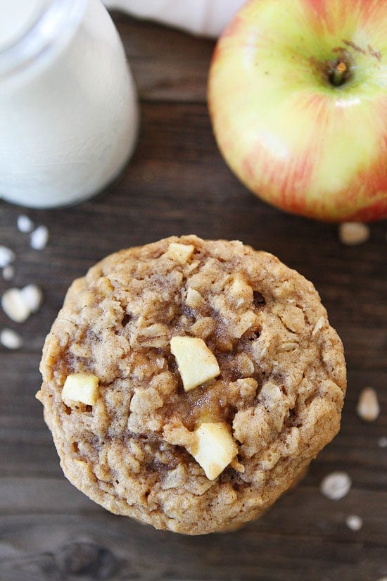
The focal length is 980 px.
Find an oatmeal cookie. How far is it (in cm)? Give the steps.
Location: (191, 382)
Opposite edges: (50, 428), (337, 335)
Apparent size = √((337 - 50)² + (428 - 335)²) = 302 px
Actual size ≈ 7.4 cm
Distance = focal length × actual size / apparent size = 980 × 7.4 / 302 = 24.0 cm
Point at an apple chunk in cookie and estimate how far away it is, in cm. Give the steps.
Location: (214, 448)
Opposite edges: (213, 422), (214, 479)
Apparent size = √((214 - 213)² + (479 - 422)²) = 57 px
Actual size ≈ 1.4 cm
Distance = focal length × actual size / apparent size = 980 × 1.4 / 57 = 24.1 cm
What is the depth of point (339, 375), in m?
0.246
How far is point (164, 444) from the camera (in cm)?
23.6
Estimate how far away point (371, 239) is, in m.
0.303
